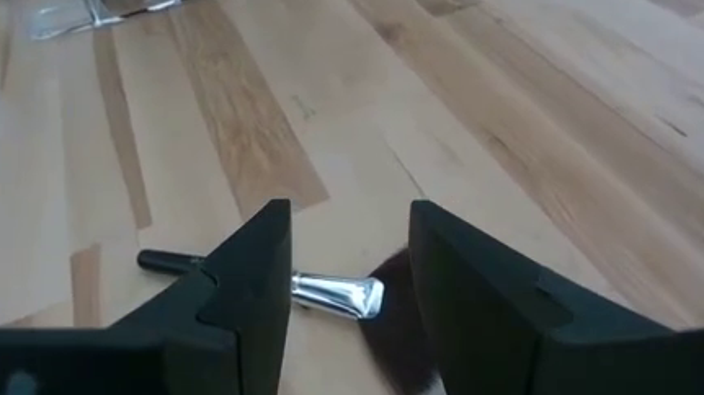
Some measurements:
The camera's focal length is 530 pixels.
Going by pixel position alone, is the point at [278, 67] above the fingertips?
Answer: yes
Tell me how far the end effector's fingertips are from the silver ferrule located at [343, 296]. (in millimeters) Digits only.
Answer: 123
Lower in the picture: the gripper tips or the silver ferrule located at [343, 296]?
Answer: the silver ferrule located at [343, 296]
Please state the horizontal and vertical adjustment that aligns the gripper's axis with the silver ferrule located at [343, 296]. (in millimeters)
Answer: right: 7, down: 88
